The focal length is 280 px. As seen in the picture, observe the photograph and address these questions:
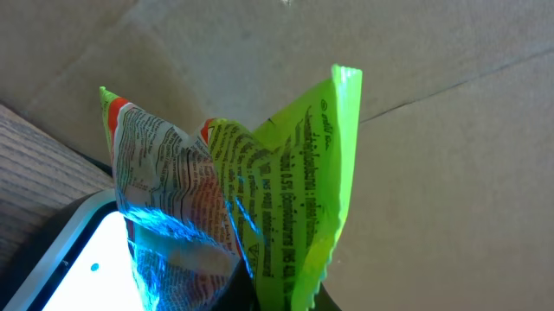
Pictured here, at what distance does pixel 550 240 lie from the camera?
0.931 ft

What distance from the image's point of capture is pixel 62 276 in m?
0.15

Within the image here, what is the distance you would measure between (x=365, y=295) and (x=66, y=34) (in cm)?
49.8

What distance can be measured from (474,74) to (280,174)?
0.17m

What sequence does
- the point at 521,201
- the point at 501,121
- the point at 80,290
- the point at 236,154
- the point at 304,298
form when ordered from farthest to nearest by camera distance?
the point at 521,201, the point at 501,121, the point at 80,290, the point at 236,154, the point at 304,298

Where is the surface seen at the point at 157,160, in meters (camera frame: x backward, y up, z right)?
(-0.124, -0.003, -0.052)

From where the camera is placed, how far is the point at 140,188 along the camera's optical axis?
12.7cm

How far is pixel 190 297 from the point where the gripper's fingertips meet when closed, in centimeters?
5.1

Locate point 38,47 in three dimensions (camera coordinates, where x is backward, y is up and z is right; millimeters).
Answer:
(-196, 76, -166)

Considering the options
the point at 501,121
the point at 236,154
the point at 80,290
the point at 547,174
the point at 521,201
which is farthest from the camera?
the point at 521,201

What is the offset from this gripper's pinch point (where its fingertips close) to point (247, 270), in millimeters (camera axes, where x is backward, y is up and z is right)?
(20, 4, -7)

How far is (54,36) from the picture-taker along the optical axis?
0.619 ft

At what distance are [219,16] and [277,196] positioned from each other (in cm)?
13.5

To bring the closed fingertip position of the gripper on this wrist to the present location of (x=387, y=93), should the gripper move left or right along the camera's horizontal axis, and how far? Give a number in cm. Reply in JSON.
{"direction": "right", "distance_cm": 7.7}

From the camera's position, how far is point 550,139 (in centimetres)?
20.1

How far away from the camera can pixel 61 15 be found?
7.01 inches

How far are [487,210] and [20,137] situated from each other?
0.40m

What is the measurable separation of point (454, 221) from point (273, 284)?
0.922 feet

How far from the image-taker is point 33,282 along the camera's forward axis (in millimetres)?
139

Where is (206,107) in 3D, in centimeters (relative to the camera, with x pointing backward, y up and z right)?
(-21.7, 3.6, -5.3)

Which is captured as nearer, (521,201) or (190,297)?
(190,297)

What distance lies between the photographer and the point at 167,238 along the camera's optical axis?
127mm

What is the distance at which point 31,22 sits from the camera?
18.3 centimetres

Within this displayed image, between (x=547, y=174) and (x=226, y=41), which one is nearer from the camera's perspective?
(x=226, y=41)

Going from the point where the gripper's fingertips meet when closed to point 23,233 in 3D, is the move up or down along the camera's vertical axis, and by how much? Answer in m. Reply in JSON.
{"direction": "down", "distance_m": 0.021}

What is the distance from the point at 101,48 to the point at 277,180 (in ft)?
0.60

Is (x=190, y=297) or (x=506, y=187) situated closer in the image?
(x=190, y=297)
